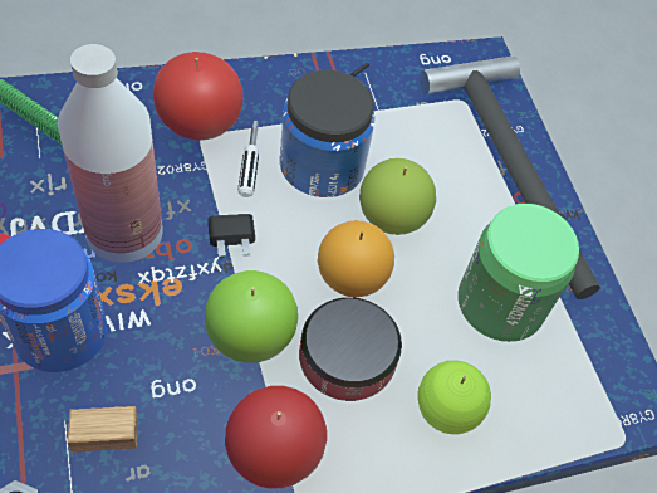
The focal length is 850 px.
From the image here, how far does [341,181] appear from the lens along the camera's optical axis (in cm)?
80.8

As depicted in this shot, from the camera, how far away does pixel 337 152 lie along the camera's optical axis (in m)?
0.77

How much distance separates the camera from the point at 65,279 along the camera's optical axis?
0.64 m

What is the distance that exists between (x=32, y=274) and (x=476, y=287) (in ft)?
1.16

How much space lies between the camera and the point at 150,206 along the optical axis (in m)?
0.73

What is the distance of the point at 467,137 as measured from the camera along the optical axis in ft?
2.93

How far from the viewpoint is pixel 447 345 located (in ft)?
2.48

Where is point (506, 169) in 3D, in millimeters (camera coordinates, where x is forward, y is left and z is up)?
(878, -186, 81)

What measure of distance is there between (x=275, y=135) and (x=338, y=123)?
0.418 feet

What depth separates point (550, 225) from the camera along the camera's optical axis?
70.5cm

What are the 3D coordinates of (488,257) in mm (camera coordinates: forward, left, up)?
(700, -132, -9)

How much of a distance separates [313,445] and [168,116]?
350 millimetres

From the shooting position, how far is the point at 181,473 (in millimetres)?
673

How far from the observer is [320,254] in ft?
2.44

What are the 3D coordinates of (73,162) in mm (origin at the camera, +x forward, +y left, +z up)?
(670, 193, 64)

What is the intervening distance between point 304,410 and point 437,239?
0.25 meters
